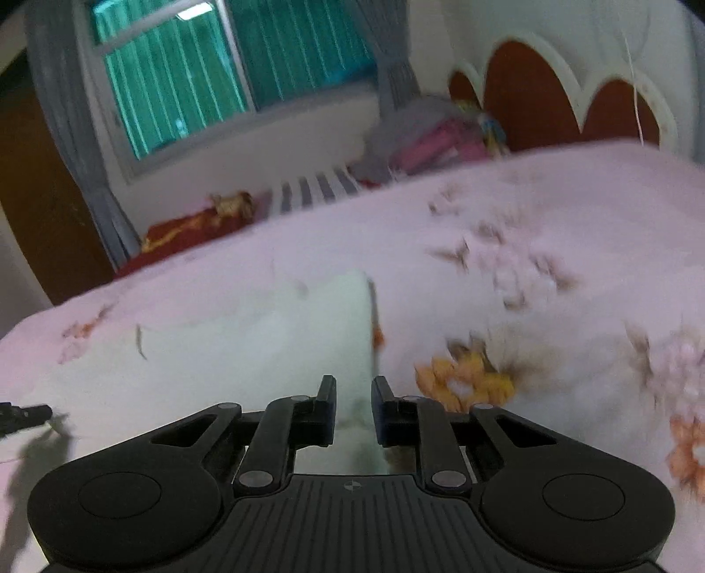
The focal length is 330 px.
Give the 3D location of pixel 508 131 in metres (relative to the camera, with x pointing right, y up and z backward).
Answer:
(0.672, 0.759, -1.163)

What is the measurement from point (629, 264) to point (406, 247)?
0.790 feet

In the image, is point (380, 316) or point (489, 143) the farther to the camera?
point (489, 143)

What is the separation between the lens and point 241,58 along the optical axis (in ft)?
4.415

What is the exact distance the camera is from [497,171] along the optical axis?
1.531 ft

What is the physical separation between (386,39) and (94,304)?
1.756 metres

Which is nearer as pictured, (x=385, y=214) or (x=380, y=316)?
(x=380, y=316)

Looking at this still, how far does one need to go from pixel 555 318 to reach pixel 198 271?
431 mm

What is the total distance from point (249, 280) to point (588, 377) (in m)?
0.345

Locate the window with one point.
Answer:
(211, 79)

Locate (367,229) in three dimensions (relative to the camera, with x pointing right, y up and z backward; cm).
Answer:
(1.8, 9.4, -39.6)

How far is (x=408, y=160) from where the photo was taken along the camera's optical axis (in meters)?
1.179

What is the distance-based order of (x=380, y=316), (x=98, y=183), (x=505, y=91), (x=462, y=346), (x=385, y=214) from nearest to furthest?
(x=462, y=346)
(x=380, y=316)
(x=385, y=214)
(x=505, y=91)
(x=98, y=183)

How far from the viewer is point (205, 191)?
1.648 metres

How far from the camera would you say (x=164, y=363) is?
28.0 centimetres

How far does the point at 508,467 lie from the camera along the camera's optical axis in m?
0.057

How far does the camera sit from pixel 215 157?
5.162ft

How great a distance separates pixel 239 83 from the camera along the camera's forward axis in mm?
1429

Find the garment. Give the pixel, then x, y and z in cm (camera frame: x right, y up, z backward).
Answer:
[264, 352], at (-7.2, -3.8, -26.0)
